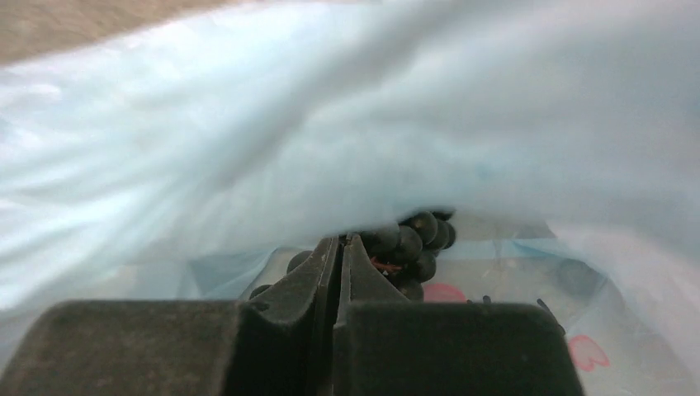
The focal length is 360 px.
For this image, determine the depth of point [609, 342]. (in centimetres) 21.9
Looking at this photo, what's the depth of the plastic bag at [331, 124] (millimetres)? 240
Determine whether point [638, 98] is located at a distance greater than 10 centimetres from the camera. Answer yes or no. Yes.
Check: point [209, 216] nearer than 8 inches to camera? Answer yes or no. No.
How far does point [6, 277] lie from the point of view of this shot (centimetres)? 21.9
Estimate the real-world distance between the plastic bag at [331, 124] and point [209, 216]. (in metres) 0.103
